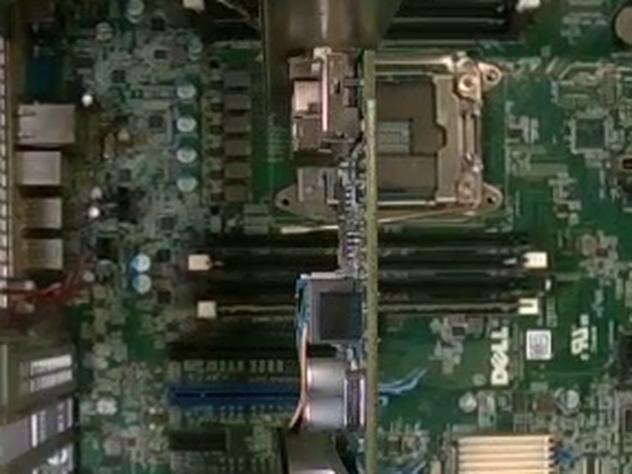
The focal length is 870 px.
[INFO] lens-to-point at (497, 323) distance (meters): 0.399
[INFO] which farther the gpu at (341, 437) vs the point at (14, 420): point at (14, 420)
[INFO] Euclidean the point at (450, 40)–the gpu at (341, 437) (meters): 0.287
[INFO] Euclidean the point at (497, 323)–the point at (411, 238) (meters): 0.055
